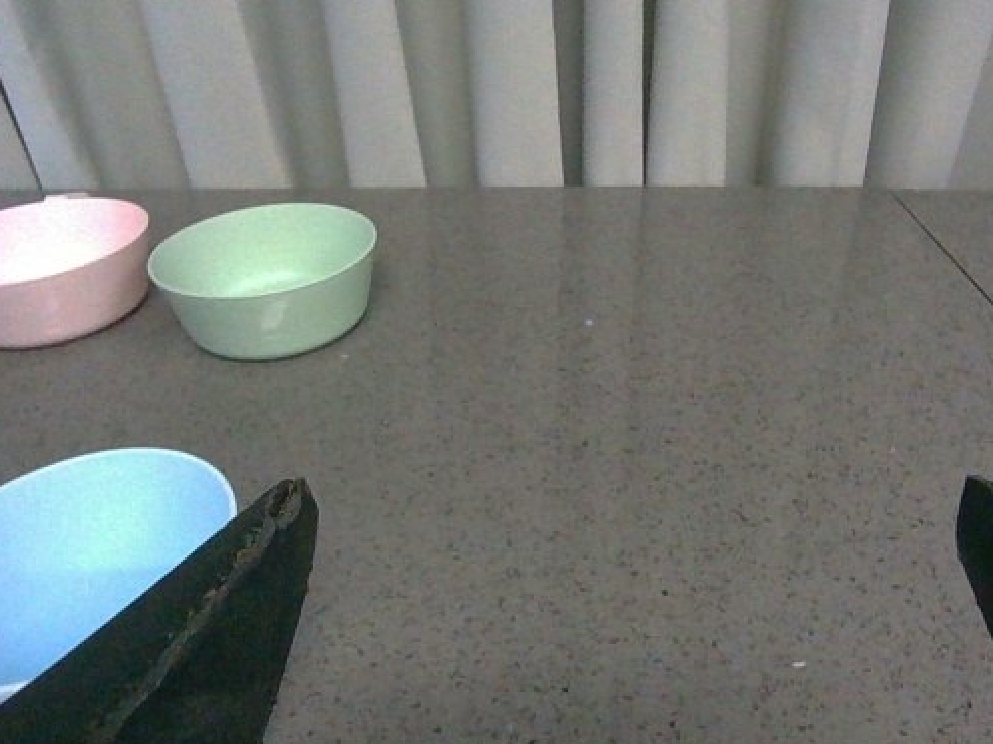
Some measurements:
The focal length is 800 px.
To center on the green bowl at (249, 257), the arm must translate left.
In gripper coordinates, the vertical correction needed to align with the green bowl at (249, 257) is 14.0 cm down.
